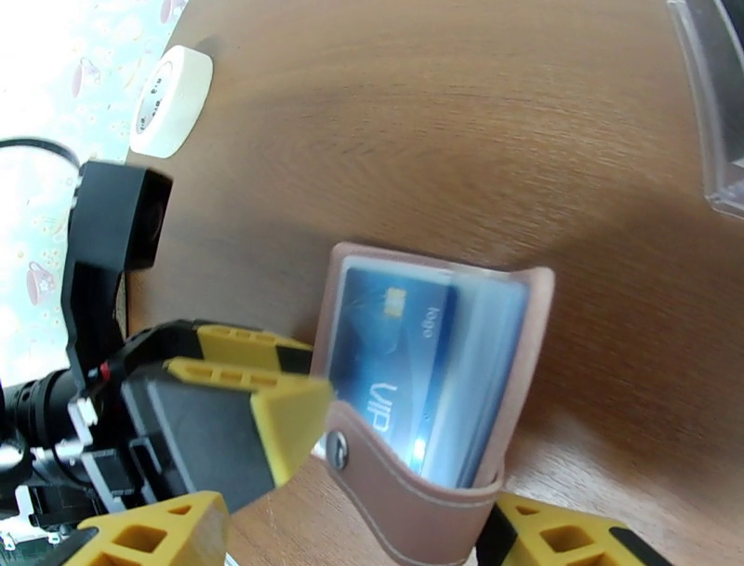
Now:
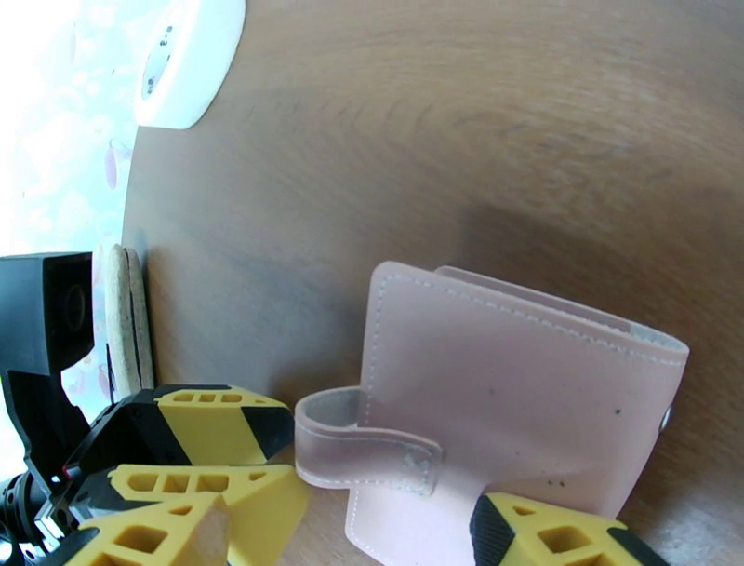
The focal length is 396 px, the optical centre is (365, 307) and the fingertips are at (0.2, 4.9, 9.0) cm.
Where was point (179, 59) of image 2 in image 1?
[168, 104]
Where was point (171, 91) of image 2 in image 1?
[161, 128]
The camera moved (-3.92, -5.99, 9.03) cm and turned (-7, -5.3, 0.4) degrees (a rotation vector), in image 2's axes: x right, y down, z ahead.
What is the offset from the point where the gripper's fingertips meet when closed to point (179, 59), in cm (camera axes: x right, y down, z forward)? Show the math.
Same point in image 1: (168, 104)
Lens distortion: too large to triangulate
Estimated depth ≈ 17.0 cm
Right of the camera ≈ -10.7 cm
Down from the camera ≈ -14.4 cm
From the fingertips = (right, down, depth) - fingertips = (-10.7, -14.4, 17.0) - (0.2, 4.9, 9.0) = (-10.9, -19.3, 8.0) cm
Between the fingers? no
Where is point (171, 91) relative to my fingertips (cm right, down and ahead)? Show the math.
Same point in image 1: (161, 128)
Lens distortion: too large to triangulate
Estimated depth ≈ 18.4 cm
Right of the camera ≈ -11.6 cm
Down from the camera ≈ -12.9 cm
From the fingertips = (right, down, depth) - fingertips = (-11.6, -12.9, 18.4) - (0.2, 4.9, 9.0) = (-11.8, -17.8, 9.4) cm
Between the fingers? no
